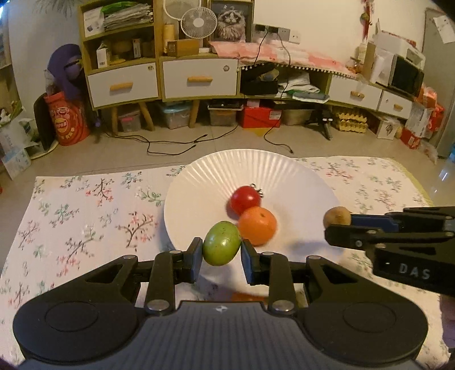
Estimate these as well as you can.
Centring the white plate at [299, 198] horizontally in the frame: does it need to travel right or left?
Answer: Left.
To be at the white plate at [299, 198], must the green fruit at [221, 243] go farther from the camera or closer to it?
Answer: Farther.
The white plate at [299, 198] doesn't move. Which way, right or left, does the green fruit at [221, 243] need to travel in the image to reach it?
Answer: Right.
how far and which way, in camera directions (left/right, up/down, forward/back), is the orange fruit at [256, 225] from the white plate at [299, 198]? Use centimeters.
Answer: Left: 6.7 centimeters, down: 2.7 centimeters, back: 5.3 centimeters.
Can you tell whether the red tomato at [245, 198] is farther from the camera or closer to it than the green fruit at [221, 243]?
Answer: Farther.
Is the width of the green fruit at [221, 243] too great for fingers that open to 4 centimeters? Write 1 for yes and 0 for no.
Answer: 0
